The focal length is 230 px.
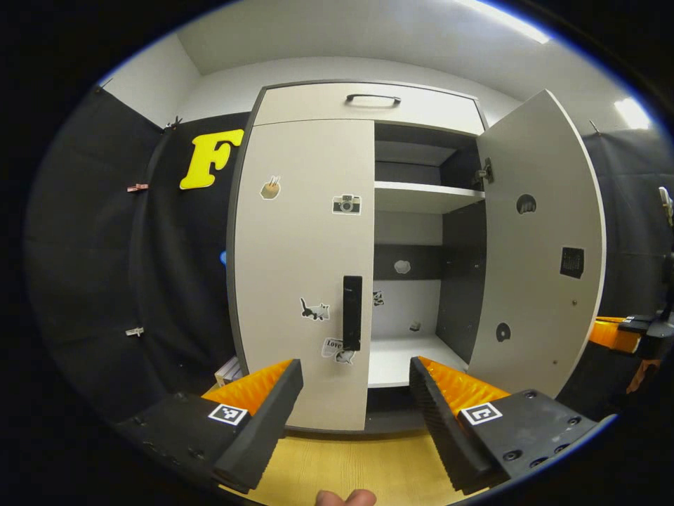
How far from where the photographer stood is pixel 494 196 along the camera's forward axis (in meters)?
0.342

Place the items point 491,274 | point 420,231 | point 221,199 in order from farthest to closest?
point 221,199 → point 420,231 → point 491,274

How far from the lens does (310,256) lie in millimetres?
388

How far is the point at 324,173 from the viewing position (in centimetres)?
38.4

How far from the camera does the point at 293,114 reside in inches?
15.21

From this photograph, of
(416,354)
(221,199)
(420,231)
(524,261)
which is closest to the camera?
(524,261)

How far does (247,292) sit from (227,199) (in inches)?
21.88

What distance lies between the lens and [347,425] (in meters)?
0.406

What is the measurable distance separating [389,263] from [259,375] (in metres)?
0.591

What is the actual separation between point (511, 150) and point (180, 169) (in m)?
1.137

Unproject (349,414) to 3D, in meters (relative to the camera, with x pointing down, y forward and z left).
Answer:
(0.433, 0.403, -0.021)

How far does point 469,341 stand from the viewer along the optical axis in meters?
0.422

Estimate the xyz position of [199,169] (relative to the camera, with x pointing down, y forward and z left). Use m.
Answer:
(-0.401, 0.767, 0.591)

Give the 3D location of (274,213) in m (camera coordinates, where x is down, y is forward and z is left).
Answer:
(-0.080, 0.386, 0.113)

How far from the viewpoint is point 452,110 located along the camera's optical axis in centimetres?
37.4

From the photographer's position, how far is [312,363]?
39.6 centimetres

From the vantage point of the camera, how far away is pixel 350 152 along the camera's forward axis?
15.10 inches

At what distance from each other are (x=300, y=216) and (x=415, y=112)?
361 mm

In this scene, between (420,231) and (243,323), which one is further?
(420,231)

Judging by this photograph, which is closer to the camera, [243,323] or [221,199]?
[243,323]

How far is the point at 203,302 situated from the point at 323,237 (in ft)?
2.255

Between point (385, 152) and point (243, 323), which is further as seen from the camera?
point (385, 152)

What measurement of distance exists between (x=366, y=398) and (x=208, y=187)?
95.6cm
